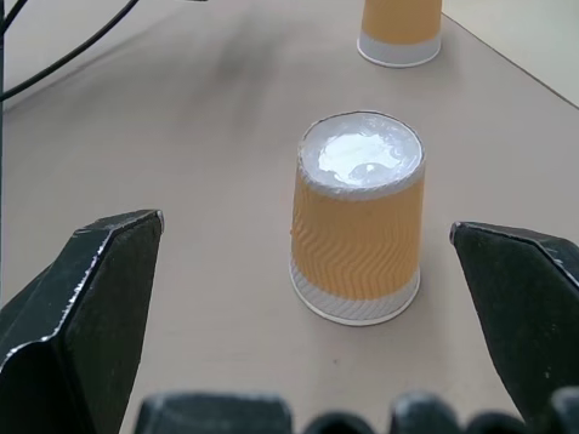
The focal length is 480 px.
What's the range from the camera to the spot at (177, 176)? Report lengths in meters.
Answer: 0.316
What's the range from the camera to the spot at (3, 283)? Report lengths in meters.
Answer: 0.273
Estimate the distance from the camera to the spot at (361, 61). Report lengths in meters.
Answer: 0.399
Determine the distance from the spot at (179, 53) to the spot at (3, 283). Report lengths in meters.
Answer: 0.243
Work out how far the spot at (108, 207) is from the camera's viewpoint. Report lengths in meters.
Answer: 0.300
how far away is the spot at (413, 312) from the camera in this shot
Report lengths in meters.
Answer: 0.245
